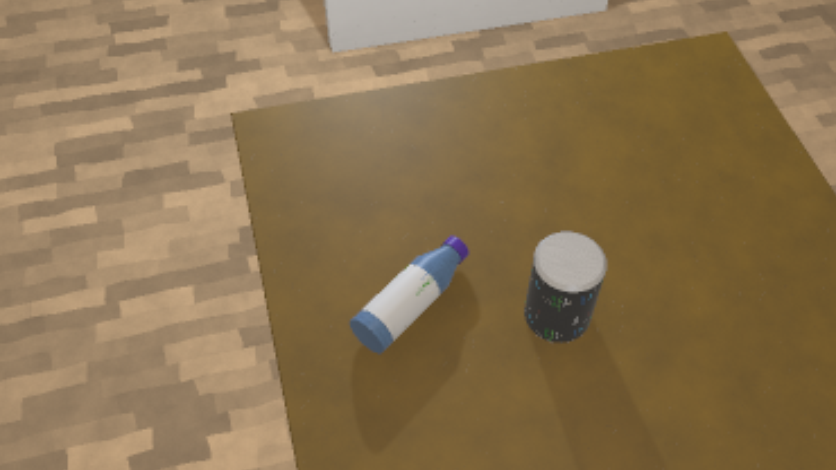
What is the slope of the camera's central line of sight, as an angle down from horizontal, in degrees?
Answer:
53
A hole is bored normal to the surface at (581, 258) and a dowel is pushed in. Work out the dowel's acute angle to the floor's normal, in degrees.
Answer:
0
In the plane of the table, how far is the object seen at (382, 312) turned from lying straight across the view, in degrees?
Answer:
49
